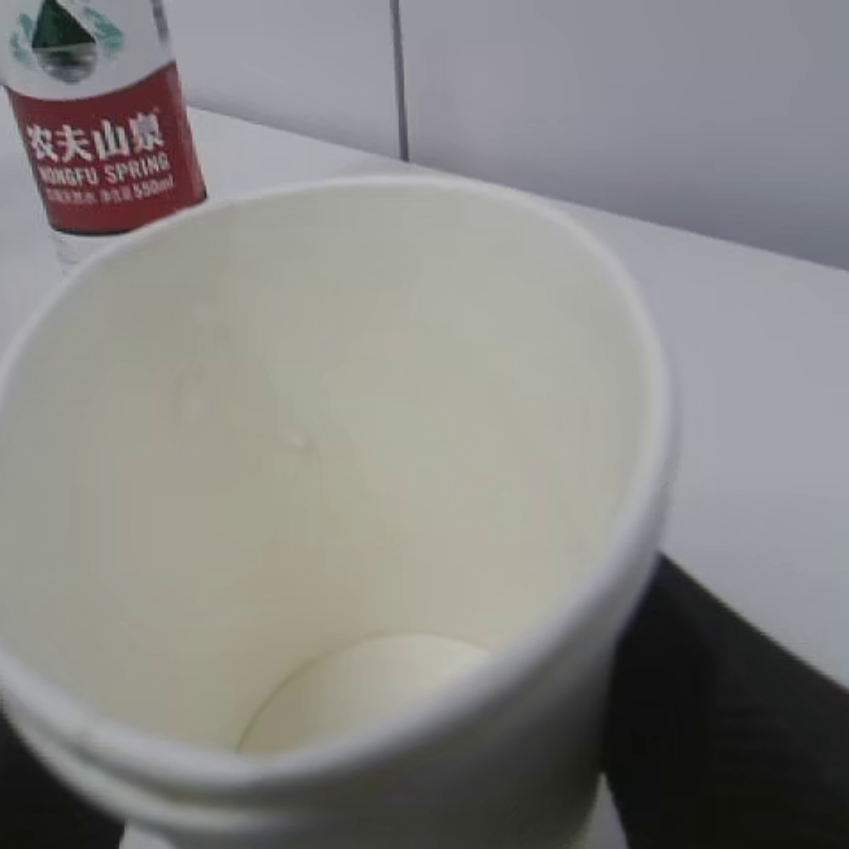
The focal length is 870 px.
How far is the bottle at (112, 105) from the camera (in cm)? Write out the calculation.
Physical span ≈ 6.2 cm
Endpoints: (20, 134), (178, 86)
Span in the image = √((178 − 20)² + (134 − 86)²) = 165 px
Distance = focal length × physical span / span in the image = 870 × 6.2 / 165 = 32.7 cm
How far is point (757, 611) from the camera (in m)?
0.203
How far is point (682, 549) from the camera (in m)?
0.221
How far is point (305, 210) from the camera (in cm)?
11.8
